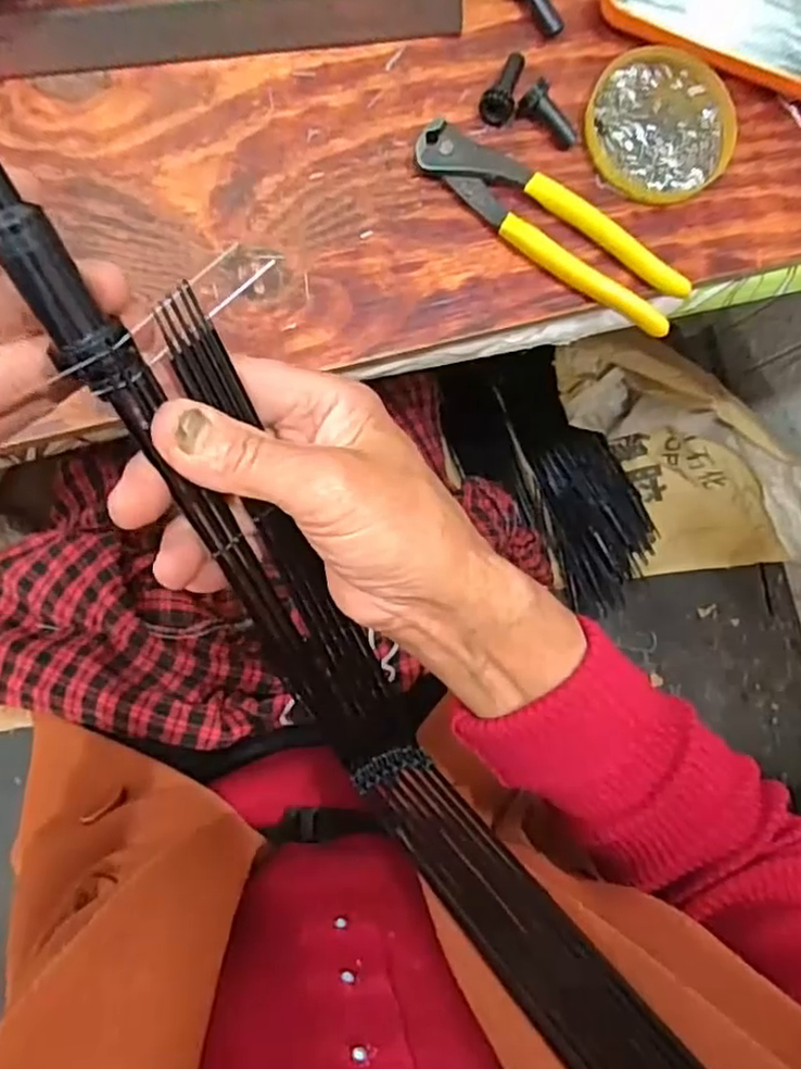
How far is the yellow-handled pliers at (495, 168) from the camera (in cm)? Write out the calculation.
Opposite edges: (415, 143), (668, 320)
Physical size across the line of sight ~ 16.6 cm
Size in pixels = sqrt((668 - 415)**2 + (320 - 143)**2) = 309 px
Focal length ~ 720 px
Distance from the camera = focal length * physical size / size in pixels = 720 * 16.6 / 309 = 38.7 cm
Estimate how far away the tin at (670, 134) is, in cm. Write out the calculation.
Opposite edges: (660, 46), (660, 205)
Physical size across the line of sight ~ 8.9 cm
Size in pixels = 205 - 46 = 159 px
Distance from the camera = focal length * physical size / size in pixels = 720 * 8.9 / 159 = 40.3 cm
